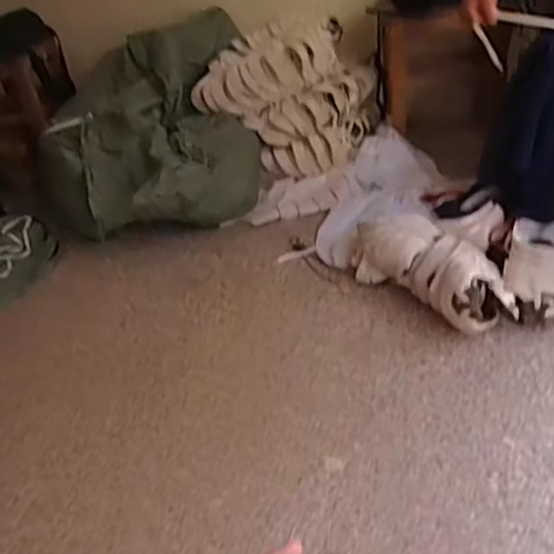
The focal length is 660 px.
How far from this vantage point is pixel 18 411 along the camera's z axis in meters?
1.22

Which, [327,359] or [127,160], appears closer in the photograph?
[327,359]

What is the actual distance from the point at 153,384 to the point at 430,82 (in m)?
1.19

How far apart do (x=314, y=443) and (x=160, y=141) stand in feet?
2.97

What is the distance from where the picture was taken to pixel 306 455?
1.07 meters

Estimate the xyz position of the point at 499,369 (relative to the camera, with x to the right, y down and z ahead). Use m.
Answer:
(0.399, 0.166, 1.183)

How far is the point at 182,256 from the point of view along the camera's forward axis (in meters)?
1.60

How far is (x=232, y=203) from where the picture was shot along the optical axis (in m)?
1.70

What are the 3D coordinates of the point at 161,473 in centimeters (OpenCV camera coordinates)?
(-19.2, 32.6, 107.5)

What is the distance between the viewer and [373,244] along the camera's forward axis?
135.0 centimetres

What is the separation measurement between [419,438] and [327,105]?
107.3 centimetres

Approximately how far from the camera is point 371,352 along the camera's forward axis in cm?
124.7

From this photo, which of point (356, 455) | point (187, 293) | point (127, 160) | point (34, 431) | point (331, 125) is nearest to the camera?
point (356, 455)

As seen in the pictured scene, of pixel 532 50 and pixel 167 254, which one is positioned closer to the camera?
pixel 532 50

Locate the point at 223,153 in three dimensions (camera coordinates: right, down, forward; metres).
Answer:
(-0.140, -0.319, 1.709)

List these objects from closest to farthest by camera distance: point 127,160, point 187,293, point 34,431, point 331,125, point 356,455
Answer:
point 356,455
point 34,431
point 187,293
point 127,160
point 331,125

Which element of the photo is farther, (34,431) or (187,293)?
(187,293)

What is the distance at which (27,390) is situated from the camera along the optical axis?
1.26 metres

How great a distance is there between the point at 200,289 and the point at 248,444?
46.6 cm

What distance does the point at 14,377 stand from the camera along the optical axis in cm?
128.4

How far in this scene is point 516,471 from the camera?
1.00m

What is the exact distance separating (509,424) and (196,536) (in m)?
0.53

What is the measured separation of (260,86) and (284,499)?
3.788 ft
